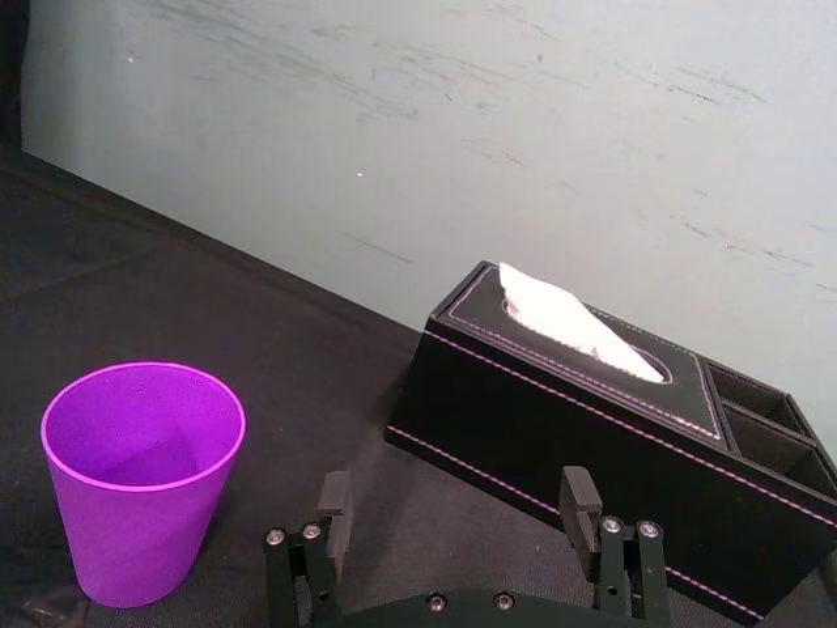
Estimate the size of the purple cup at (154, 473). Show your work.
Physical span ~ 9.2 cm
Opposite edges: (126, 364), (182, 580)
Span in the image = sqrt((182 - 126)**2 + (580 - 364)**2) = 223 px
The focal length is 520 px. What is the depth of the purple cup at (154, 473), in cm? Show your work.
Depth = focal length * physical span / span in the image = 520 * 9.2 / 223 = 21.5 cm
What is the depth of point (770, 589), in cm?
27.9
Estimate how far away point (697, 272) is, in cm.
61.7
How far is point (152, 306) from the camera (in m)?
0.378
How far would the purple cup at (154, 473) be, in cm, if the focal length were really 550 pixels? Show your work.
Depth = focal length * physical span / span in the image = 550 * 9.2 / 223 = 22.7 cm
